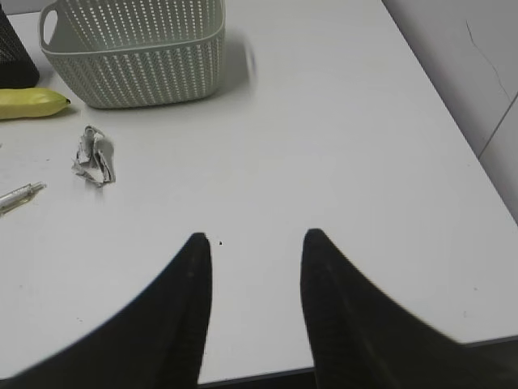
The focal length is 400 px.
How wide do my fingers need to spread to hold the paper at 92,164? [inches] The paper at 92,164: about 1.4 inches.
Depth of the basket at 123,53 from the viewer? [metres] The depth is 0.416 metres.
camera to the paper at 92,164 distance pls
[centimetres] Close to 43.2 centimetres.
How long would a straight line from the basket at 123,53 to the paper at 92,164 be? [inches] About 4.8 inches, straight-line.
